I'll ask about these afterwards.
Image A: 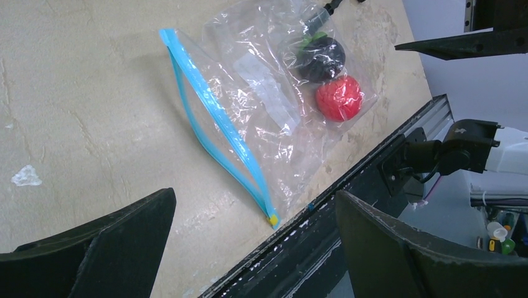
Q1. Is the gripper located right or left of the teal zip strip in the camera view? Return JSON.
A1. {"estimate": "right"}

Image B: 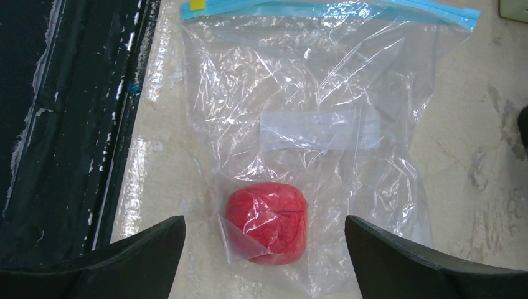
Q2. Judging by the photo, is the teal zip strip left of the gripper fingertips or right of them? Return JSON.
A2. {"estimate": "right"}

